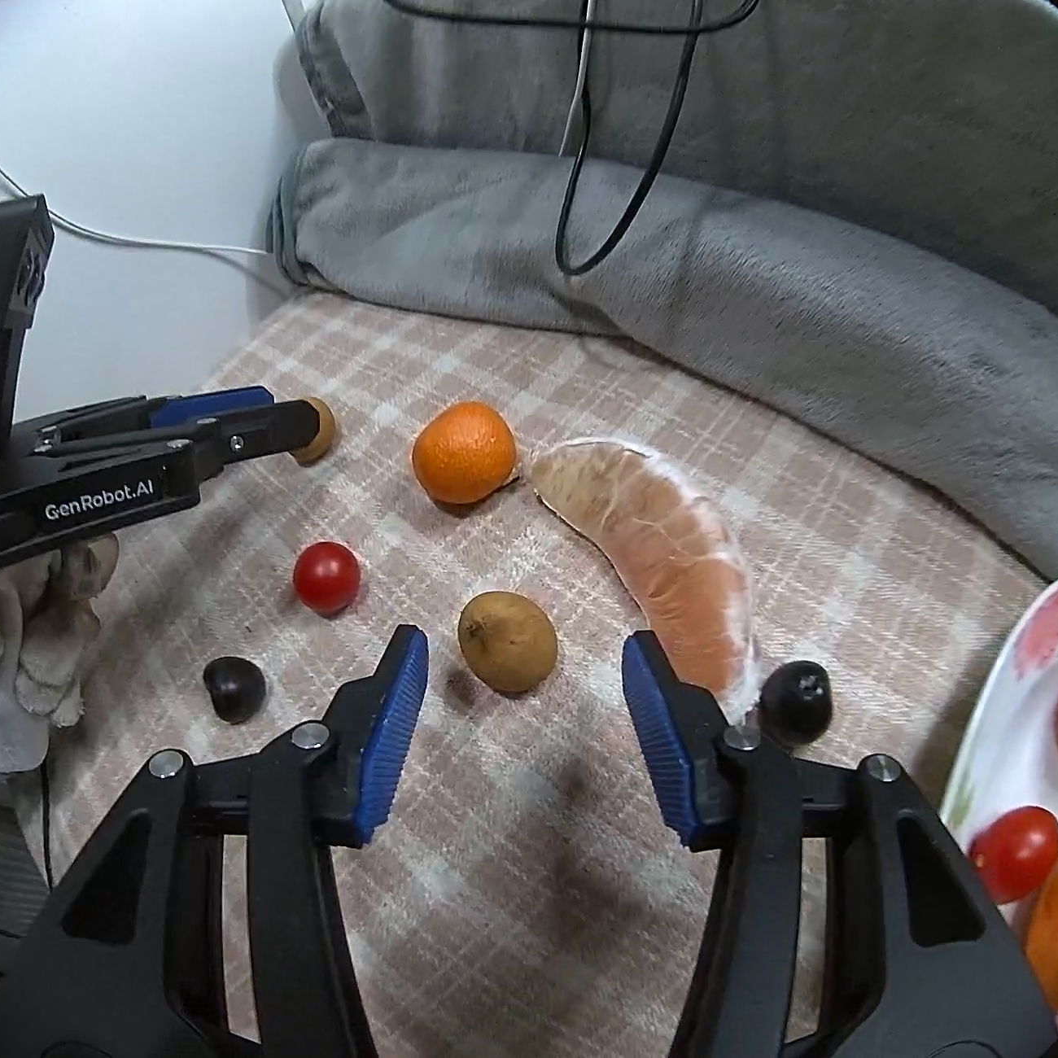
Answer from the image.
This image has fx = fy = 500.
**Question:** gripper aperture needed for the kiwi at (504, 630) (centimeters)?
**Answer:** That'd be about 3.0 centimeters.

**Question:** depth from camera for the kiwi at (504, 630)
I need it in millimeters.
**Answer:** Roughly 133 millimeters.

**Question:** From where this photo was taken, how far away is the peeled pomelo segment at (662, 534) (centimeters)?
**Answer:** 14.3 centimeters.

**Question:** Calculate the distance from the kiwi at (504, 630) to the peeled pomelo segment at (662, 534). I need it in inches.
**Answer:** ~2.1 inches

